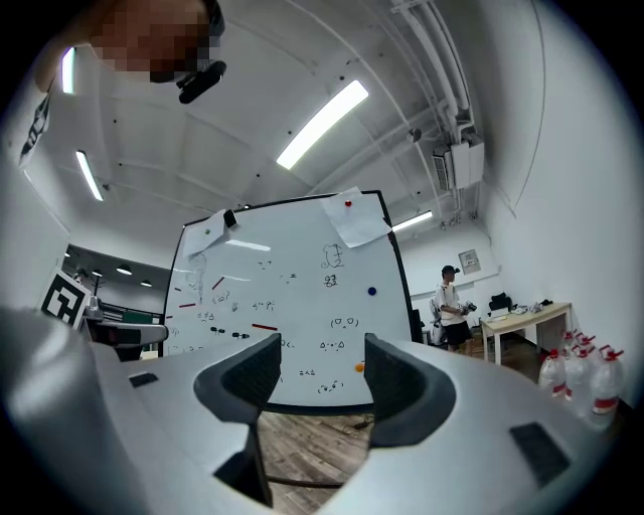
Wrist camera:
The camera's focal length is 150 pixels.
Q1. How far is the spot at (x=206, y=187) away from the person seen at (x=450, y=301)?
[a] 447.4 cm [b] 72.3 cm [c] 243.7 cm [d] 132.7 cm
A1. a

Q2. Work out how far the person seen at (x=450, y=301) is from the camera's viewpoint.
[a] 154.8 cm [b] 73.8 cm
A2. a

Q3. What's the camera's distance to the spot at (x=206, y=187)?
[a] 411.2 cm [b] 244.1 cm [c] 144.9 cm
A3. b

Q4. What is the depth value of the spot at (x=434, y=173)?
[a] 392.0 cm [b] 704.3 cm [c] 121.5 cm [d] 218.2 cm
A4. d

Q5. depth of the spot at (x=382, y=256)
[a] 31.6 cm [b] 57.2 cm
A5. b

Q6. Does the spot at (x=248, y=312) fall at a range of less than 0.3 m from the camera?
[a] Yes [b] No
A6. b

